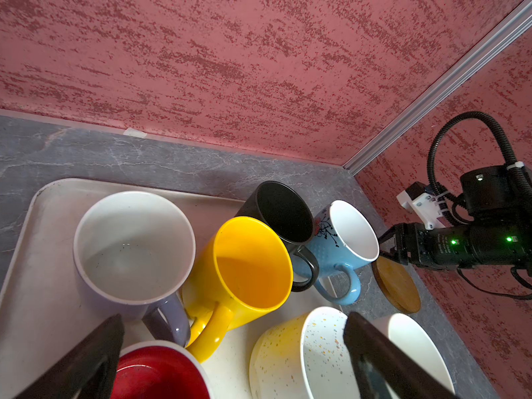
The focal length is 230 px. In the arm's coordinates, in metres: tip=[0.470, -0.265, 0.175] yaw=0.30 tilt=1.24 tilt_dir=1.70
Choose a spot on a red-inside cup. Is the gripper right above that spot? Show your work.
Red-inside cup: pixel (158, 373)
Spot straight below the gripper: (172, 362)
Error right in the image ≈ 0.003 m
Error up in the image ≈ -0.001 m
Image right, in the arm's axes = (cos(yaw), sin(yaw)) = (cos(0.30), sin(0.30)) = (0.955, 0.296)
Image up, in the arm's axes = (-sin(yaw), cos(yaw)) = (-0.296, 0.955)
Move = error right × image right + error up × image up = 0.003 × (0.955, 0.296) + (-0.001) × (-0.296, 0.955) = (0.003, 0.000) m
Goal = tip + move = (0.470, -0.265) + (0.003, 0.000) = (0.473, -0.265) m
Distance to move = √(0.003² + 0.000²) = 0.003 m
Lined up (within 0.02 m)? 0.003 < 0.02, so yes
